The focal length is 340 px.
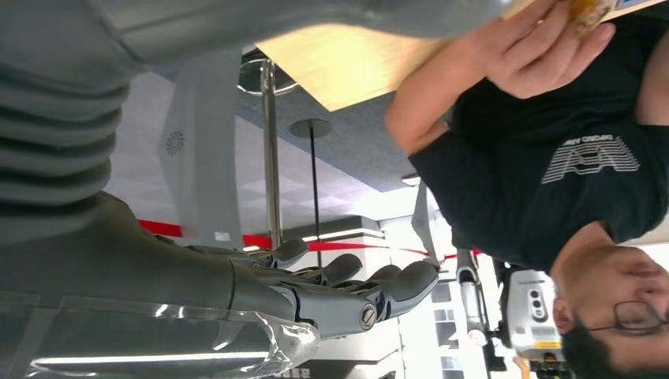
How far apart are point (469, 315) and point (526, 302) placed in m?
0.29

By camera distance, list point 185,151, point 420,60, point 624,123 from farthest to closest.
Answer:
point 185,151, point 624,123, point 420,60

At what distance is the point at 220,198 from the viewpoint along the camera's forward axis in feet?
3.94

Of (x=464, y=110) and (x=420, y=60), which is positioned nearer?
(x=420, y=60)

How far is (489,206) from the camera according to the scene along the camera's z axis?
2.174 ft

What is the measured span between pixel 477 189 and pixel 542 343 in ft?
3.97

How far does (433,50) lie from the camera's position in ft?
1.58

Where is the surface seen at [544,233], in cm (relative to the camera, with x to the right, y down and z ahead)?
(41.4, 7.7, 66.0)

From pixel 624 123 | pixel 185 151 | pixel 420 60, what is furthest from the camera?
pixel 185 151

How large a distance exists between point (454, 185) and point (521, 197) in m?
0.13

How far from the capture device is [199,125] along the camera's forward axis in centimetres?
118.7

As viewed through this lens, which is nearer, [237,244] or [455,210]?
[455,210]

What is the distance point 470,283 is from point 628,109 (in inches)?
48.85

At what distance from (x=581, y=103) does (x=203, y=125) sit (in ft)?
3.59

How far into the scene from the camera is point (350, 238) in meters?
5.66

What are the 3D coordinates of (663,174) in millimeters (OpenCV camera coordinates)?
(655, -39, 667)

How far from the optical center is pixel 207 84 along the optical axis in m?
1.24

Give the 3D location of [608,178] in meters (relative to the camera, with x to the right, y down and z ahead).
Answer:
(0.543, -0.031, 0.663)

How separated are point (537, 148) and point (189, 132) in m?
1.05

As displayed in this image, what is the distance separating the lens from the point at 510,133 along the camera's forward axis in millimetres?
686

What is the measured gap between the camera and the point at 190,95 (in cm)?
121.0

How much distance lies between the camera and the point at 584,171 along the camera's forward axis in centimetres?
66.1

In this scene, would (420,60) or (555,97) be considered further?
(555,97)
